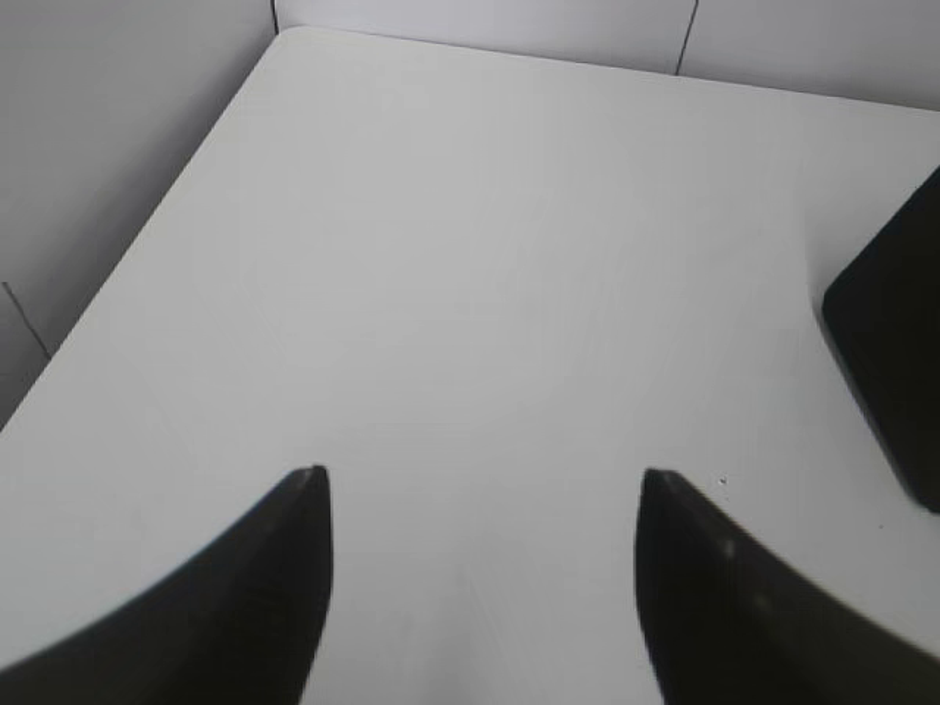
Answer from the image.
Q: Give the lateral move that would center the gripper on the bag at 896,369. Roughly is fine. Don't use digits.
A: Right twenty-four centimetres
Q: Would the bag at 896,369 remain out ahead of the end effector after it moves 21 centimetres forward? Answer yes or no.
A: Yes
